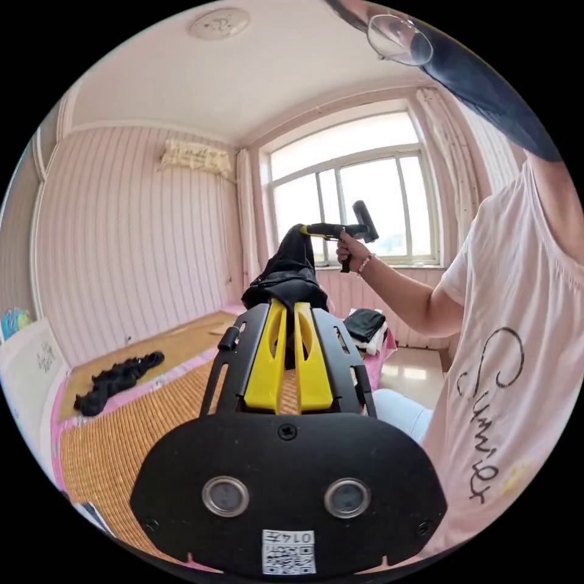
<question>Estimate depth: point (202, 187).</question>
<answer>207 cm</answer>
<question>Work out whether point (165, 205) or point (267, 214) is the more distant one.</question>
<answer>Point (267, 214)</answer>
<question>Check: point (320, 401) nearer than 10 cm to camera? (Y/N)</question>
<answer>Y</answer>
